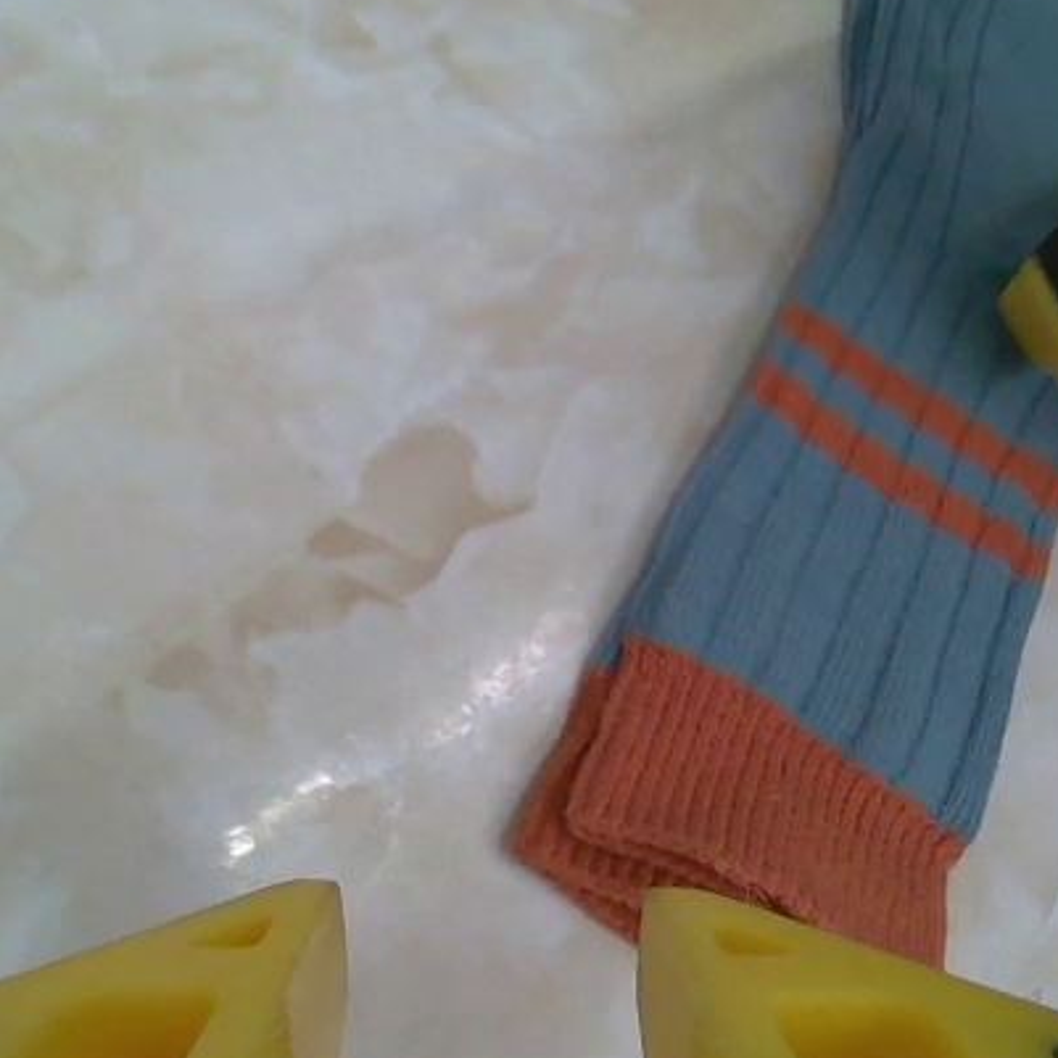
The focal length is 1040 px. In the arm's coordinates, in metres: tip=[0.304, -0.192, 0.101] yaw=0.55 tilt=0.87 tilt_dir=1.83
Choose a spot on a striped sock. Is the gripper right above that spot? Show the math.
Striped sock: at (782, 740)
Spot straight below the gripper: (325, 942)
Error right in the picture ≈ 0.083 m
Error up in the picture ≈ 0.037 m
Picture right, in the arm's axes = (cos(yaw), sin(yaw)) = (cos(0.55), sin(0.55)) = (0.853, 0.523)
Picture up, in the arm's axes = (-sin(yaw), cos(yaw)) = (-0.523, 0.853)
Move = error right × picture right + error up × picture up = 0.083 × (0.853, 0.523) + 0.037 × (-0.523, 0.853) = (0.051, 0.075) m
Goal = tip + move = (0.304, -0.192) + (0.051, 0.075) = (0.355, -0.117) m
Distance to move = √(0.051² + 0.075²) = 0.091 m
Lined up (within 0.02 m)? 0.091 ≥ 0.02, so no
